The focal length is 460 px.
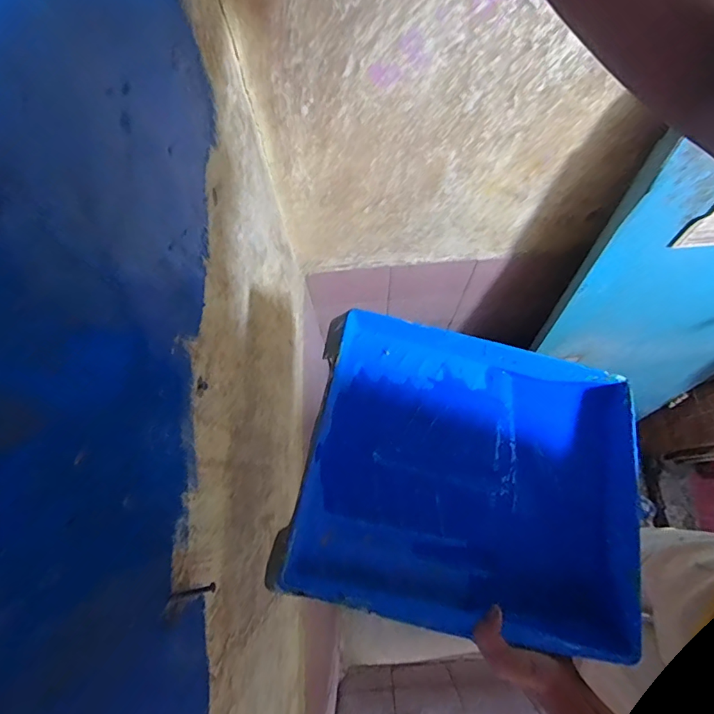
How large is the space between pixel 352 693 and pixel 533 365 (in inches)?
57.16

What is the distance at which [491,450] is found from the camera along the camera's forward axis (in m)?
0.525

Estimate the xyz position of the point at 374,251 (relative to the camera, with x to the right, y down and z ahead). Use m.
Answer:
(0.038, -0.228, 0.993)

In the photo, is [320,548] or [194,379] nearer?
[194,379]

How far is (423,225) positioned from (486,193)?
138mm

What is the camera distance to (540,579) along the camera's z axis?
0.470 m

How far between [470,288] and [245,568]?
0.884 metres

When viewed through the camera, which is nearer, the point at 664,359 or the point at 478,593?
the point at 478,593

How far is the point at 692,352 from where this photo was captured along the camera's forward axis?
1220mm

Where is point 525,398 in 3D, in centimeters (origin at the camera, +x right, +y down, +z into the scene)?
(20.0, 4.9, 54.5)

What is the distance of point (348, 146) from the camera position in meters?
0.701

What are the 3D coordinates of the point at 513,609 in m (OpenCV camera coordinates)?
(0.154, 0.249, 0.453)

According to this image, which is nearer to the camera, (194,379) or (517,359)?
(194,379)

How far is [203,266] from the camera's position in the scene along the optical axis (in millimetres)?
414

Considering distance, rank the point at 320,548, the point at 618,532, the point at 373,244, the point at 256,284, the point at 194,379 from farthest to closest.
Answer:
the point at 373,244
the point at 256,284
the point at 618,532
the point at 320,548
the point at 194,379

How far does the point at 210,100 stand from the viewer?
0.447 meters

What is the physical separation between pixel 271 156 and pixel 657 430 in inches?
67.56

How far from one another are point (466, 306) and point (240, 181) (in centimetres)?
83.4

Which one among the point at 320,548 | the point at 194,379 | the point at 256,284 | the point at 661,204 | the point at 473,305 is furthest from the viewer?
the point at 473,305

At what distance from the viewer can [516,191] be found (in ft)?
2.723

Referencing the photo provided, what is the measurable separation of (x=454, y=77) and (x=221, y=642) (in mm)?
698

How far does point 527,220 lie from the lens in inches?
36.46

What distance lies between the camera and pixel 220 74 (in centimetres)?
48.8
